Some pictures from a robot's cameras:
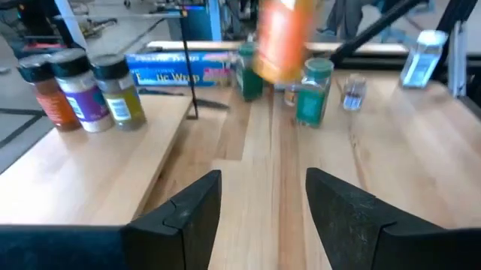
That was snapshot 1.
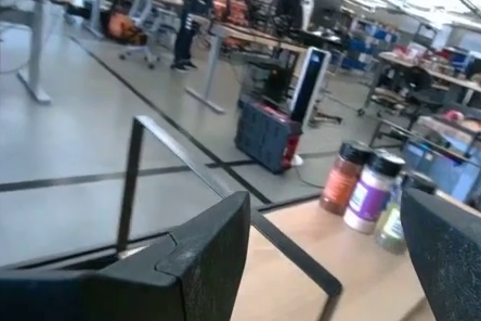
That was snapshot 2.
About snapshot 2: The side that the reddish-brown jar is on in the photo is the right.
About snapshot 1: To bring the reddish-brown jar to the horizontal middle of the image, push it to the right.
